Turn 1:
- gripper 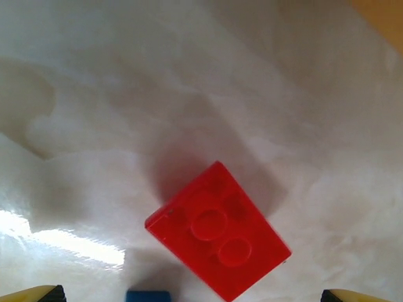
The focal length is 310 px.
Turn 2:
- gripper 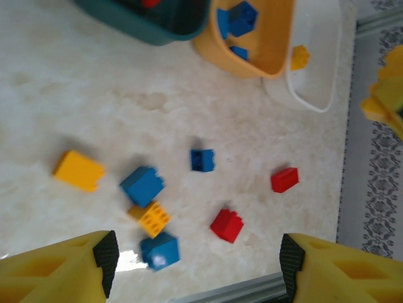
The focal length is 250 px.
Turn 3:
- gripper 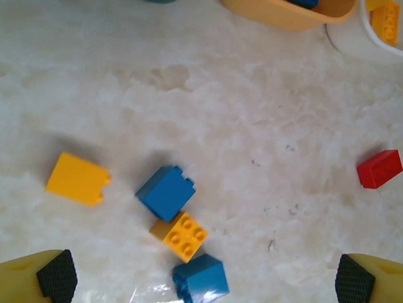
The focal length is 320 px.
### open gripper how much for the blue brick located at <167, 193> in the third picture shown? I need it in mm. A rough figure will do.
Around 41 mm.

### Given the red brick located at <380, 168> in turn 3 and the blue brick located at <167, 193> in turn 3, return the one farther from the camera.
The red brick.

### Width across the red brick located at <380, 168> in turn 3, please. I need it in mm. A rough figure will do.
Around 38 mm.

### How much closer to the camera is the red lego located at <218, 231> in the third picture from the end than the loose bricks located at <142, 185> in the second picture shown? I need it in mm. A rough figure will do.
186 mm.

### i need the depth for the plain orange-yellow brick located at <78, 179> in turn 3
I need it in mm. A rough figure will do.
Around 246 mm.

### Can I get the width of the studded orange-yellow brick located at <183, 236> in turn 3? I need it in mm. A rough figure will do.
Around 35 mm.

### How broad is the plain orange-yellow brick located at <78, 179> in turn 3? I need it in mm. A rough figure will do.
Around 40 mm.

